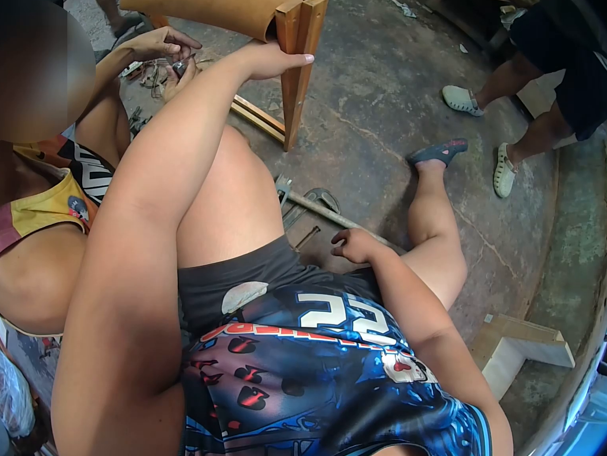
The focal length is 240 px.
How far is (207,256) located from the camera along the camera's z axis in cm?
30.7

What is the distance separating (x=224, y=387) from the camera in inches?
5.66

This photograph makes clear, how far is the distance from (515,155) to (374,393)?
4.111ft

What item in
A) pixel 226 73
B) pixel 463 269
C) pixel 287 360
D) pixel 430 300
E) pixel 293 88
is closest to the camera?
pixel 287 360

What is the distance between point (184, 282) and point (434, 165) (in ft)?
2.828

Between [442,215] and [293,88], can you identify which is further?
[442,215]

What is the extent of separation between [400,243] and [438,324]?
0.498 meters

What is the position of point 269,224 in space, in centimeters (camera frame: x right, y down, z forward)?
(-5.2, -0.6, 37.5)

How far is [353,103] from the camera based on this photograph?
862 mm

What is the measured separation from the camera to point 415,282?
43.5 centimetres

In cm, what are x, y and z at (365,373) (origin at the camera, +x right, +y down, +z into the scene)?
(6.8, 15.3, 22.0)

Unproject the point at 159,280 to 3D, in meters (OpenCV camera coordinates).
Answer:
(-0.127, 0.046, 0.185)

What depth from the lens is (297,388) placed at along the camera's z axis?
171mm

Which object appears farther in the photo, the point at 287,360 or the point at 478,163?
the point at 478,163

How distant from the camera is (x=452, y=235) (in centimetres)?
58.9

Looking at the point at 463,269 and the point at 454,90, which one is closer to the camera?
the point at 463,269

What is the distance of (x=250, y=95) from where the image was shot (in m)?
0.843

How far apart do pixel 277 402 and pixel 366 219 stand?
73.5 centimetres

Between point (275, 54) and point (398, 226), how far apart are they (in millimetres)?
719

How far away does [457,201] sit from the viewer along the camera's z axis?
2.882ft

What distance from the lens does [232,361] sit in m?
0.182

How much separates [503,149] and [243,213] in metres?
1.281

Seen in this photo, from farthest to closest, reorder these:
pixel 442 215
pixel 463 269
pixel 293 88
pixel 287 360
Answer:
pixel 442 215, pixel 463 269, pixel 293 88, pixel 287 360
